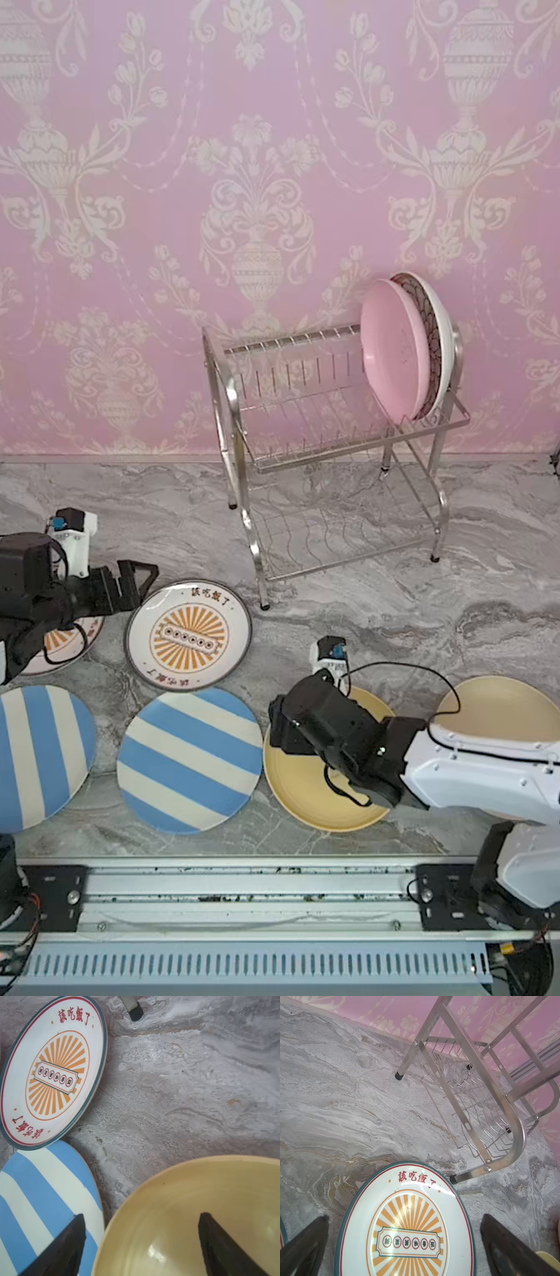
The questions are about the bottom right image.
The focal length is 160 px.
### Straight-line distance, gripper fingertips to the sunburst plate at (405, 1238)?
148 millimetres.

